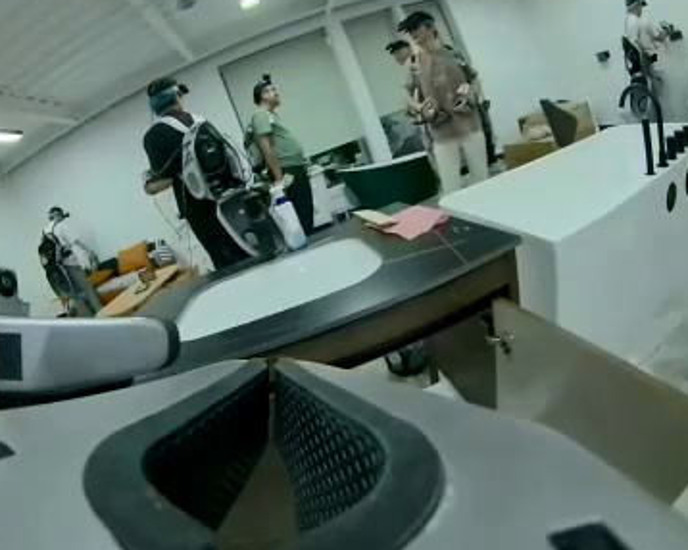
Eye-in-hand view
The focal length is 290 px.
the spot at pixel 408,193 distance from viewpoint (m):
3.42
more distant: the spot at pixel 358,306 or the spot at pixel 344,270:
spot at pixel 344,270
the spot at pixel 120,149 depth estimate (m):
2.89
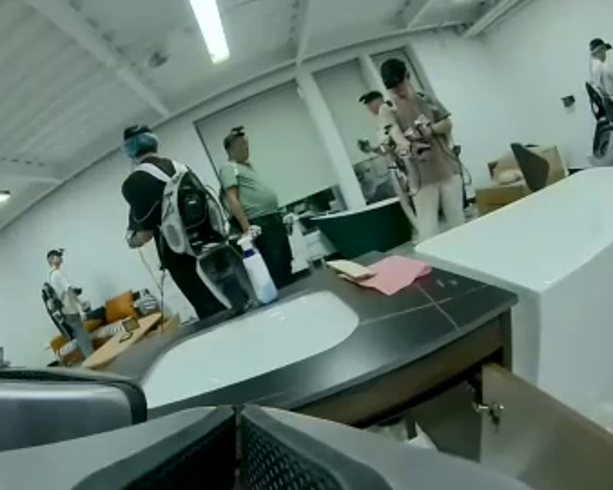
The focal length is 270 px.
the spot at pixel 283,44 distance from viewpoint (m):
3.20
more distant: the spot at pixel 428,294 or the spot at pixel 243,86:
spot at pixel 243,86
the spot at pixel 416,93 depth estimate (m):
1.87
